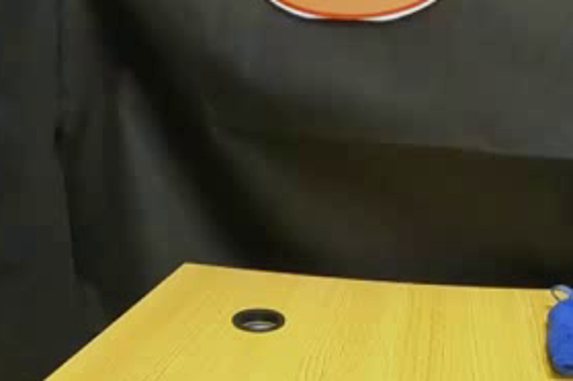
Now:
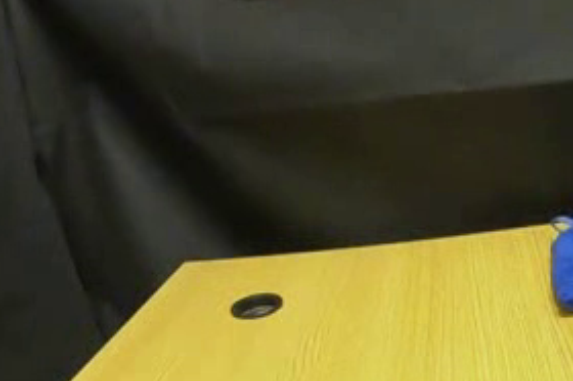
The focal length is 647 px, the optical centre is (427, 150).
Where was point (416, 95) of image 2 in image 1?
[447, 145]
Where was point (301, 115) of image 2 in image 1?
[331, 144]
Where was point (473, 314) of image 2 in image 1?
[471, 362]
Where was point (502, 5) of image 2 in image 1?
[547, 74]
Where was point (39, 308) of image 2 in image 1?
[24, 281]
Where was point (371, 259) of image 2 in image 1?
[369, 293]
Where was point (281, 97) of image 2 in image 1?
[316, 123]
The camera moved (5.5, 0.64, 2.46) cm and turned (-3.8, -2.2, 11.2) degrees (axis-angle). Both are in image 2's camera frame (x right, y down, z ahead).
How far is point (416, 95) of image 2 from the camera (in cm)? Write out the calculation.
Same point in image 1: (447, 145)
Lens distortion: too large to triangulate
Depth ≈ 68.4 cm
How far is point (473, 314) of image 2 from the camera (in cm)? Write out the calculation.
Same point in image 1: (471, 362)
Lens distortion: too large to triangulate
Depth ≈ 52.8 cm
